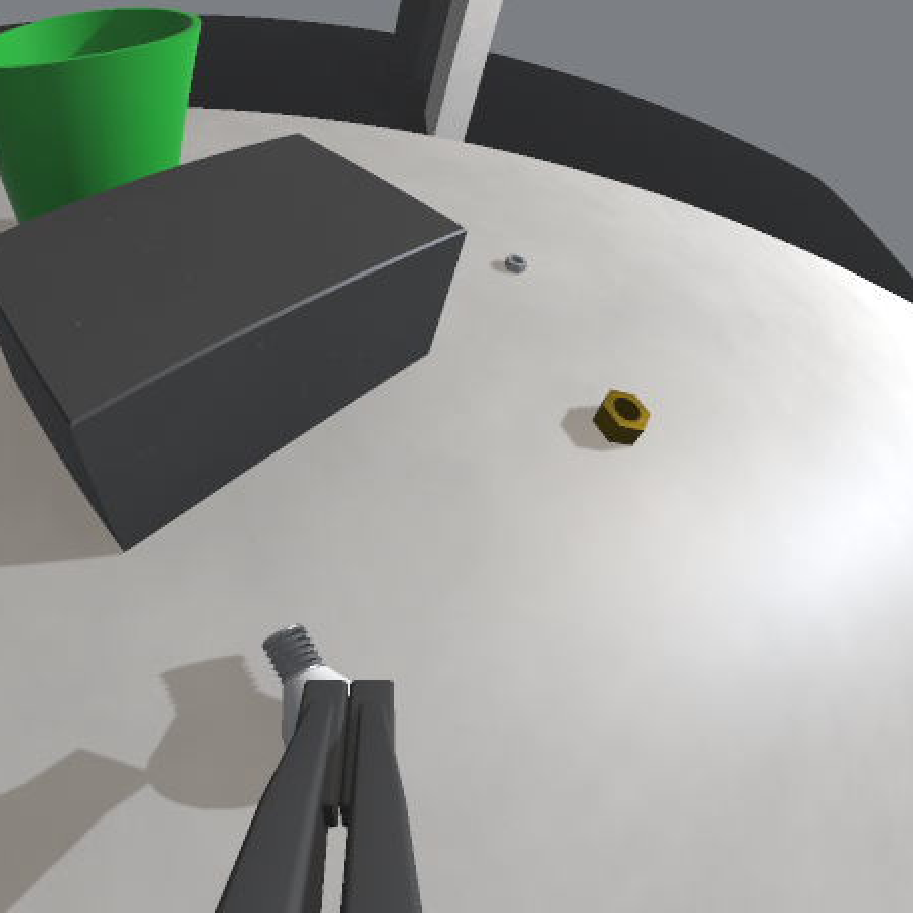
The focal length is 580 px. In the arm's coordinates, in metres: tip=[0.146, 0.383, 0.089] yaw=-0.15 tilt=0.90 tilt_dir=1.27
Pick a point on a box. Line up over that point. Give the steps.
Box: pixel (212, 316)
Going straight down, the gripper lands at: (345, 699)
Offset right in the picture ≈ -0.039 m
Offset up in the picture ≈ 0.079 m
Picture right, in the arm's axes = (cos(yaw), sin(yaw)) = (cos(-0.15), sin(-0.15)) = (0.989, -0.149)
Picture up, in the arm's axes = (-sin(yaw), cos(yaw)) = (0.149, 0.989)
Move = offset right × picture right + offset up × picture up = -0.039 × (0.989, -0.149) + 0.079 × (0.149, 0.989) = (-0.027, 0.084) m
New position = tip + move = (0.146, 0.383) + (-0.027, 0.084) = (0.119, 0.467) m
Distance to move = √((-0.027)² + 0.084²) = 0.088 m
Already lined up (within 0.02 m)? 0.088 ≥ 0.02, so no
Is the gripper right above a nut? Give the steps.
Nut: pixel (616, 425)
Going straight down, the gripper lands at: (345, 699)
Offset right in the picture ≈ 0.102 m
Offset up in the picture ≈ 0.103 m
Picture right, in the arm's axes = (cos(yaw), sin(yaw)) = (cos(-0.15), sin(-0.15)) = (0.989, -0.149)
Picture up, in the arm's axes = (-sin(yaw), cos(yaw)) = (0.149, 0.989)
Move = offset right × picture right + offset up × picture up = 0.102 × (0.989, -0.149) + 0.103 × (0.149, 0.989) = (0.116, 0.087) m
New position = tip + move = (0.146, 0.383) + (0.116, 0.087) = (0.262, 0.470) m
Distance to move = √(0.116² + 0.087²) = 0.145 m
Lined up (within 0.02 m)? 0.145 ≥ 0.02, so no
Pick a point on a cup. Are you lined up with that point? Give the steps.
Cup: pixel (83, 101)
Going straight down, the gripper lands at: (345, 699)
Offset right in the picture ≈ -0.098 m
Offset up in the picture ≈ 0.146 m
Picture right, in the arm's axes = (cos(yaw), sin(yaw)) = (cos(-0.15), sin(-0.15)) = (0.989, -0.149)
Picture up, in the arm's axes = (-sin(yaw), cos(yaw)) = (0.149, 0.989)
Move = offset right × picture right + offset up × picture up = -0.098 × (0.989, -0.149) + 0.146 × (0.149, 0.989) = (-0.075, 0.159) m
New position = tip + move = (0.146, 0.383) + (-0.075, 0.159) = (0.071, 0.542) m
Distance to move = √((-0.075)² + 0.159²) = 0.176 m
Lined up (within 0.02 m)? 0.176 ≥ 0.02, so no
